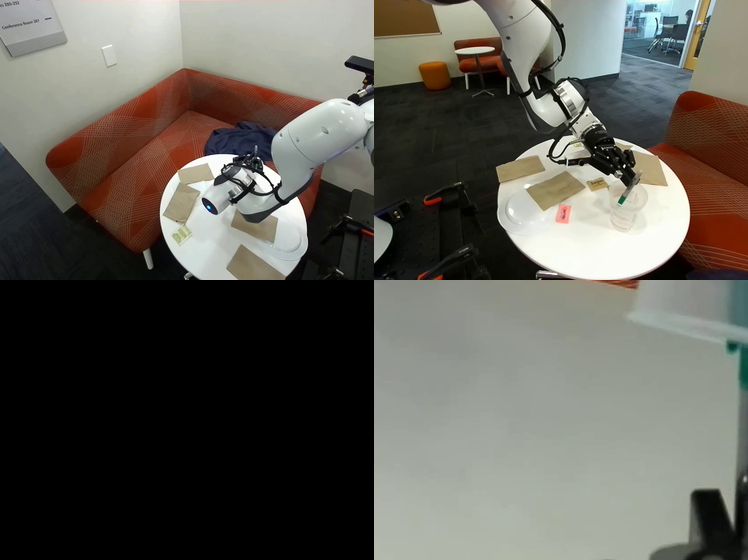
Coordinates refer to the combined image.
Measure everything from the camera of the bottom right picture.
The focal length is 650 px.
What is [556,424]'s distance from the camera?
1013 millimetres

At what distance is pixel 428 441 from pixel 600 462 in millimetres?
266

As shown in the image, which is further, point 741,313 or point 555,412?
point 555,412

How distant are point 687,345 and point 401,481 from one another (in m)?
0.49

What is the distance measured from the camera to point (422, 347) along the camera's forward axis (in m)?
1.00

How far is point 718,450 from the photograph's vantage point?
1.01 meters

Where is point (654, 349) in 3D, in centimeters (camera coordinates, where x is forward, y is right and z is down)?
(97.8, 14.0, -10.6)

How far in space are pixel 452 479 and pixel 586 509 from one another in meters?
0.21

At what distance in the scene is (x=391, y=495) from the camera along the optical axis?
1.05 meters

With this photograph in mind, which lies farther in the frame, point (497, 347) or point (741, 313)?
point (497, 347)

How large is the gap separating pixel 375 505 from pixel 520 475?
0.770 feet

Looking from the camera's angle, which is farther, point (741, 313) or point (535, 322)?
point (535, 322)

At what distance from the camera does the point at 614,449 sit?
1.02m

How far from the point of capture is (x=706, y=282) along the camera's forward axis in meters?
0.13

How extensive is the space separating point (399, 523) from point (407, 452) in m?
0.12

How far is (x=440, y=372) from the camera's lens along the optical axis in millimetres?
1005

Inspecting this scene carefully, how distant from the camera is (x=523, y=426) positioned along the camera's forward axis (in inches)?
40.01

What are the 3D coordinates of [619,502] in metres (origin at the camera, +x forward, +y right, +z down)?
(1.034, 0.094, 0.133)

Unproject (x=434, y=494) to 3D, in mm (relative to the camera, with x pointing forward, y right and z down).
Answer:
(1050, -197, 119)

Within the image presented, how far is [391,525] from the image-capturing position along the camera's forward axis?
106.7cm

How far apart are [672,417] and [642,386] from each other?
6.8 cm
